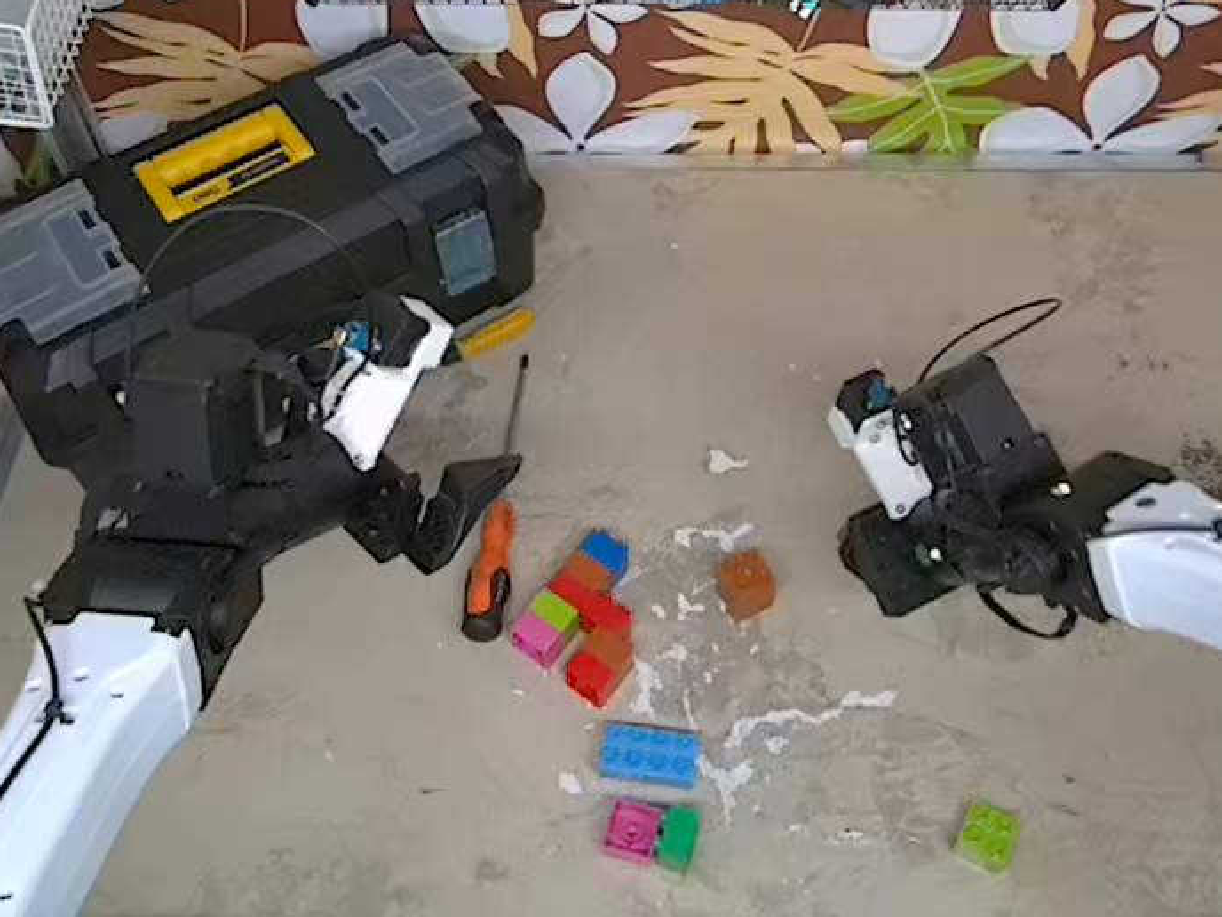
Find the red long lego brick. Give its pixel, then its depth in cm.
(595, 606), 92.3 cm
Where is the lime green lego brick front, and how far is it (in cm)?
(990, 837), 83.7 cm
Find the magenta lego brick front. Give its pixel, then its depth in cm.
(631, 832), 83.5 cm
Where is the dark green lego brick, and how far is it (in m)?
(677, 836), 0.835 m
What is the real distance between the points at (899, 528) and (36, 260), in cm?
62.2
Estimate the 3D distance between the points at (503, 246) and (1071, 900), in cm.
60.7
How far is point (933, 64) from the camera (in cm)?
118.6
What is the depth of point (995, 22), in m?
1.154
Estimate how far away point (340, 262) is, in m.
0.956
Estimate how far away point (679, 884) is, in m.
0.833
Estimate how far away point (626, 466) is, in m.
1.024
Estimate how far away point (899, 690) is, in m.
0.915
